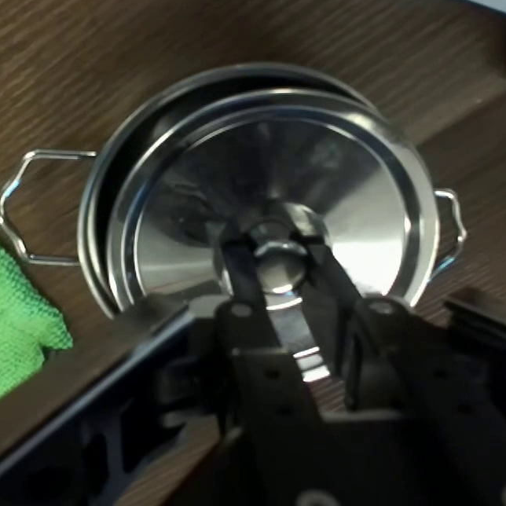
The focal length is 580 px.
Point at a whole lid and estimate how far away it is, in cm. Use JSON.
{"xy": [294, 147], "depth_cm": 16.5}
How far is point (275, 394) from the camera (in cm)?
9.2
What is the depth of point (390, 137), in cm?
16.7
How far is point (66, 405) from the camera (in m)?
0.095
